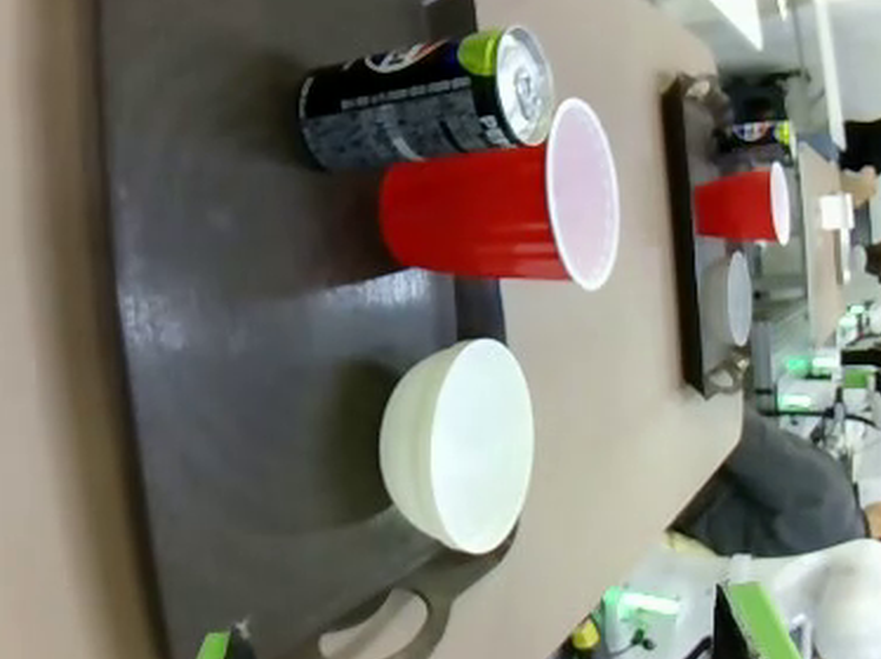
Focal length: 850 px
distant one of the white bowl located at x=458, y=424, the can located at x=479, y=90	white bowl
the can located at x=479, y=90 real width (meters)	0.05
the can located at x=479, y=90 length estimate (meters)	0.12
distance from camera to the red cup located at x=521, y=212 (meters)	0.40
